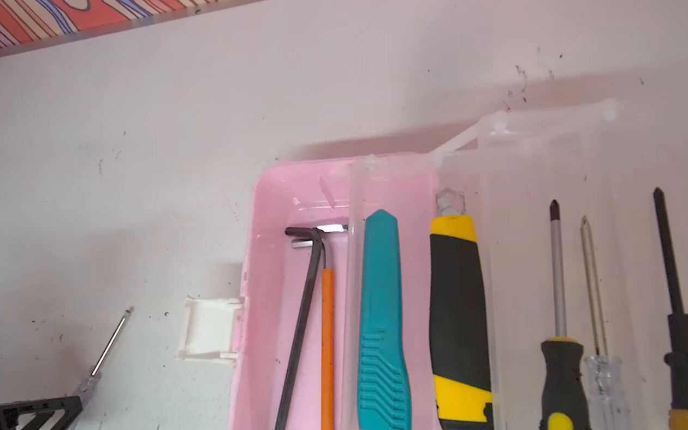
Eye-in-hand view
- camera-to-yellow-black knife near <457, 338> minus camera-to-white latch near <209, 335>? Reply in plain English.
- About -6.7 cm.
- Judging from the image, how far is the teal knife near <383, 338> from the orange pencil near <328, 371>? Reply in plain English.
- approx 10.1 cm
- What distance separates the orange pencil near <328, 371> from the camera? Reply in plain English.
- Looks like 31.1 cm.
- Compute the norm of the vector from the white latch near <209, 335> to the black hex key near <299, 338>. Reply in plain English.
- Approximately 8.0 cm.
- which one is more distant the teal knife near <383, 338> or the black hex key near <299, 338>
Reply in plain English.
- It's the black hex key.
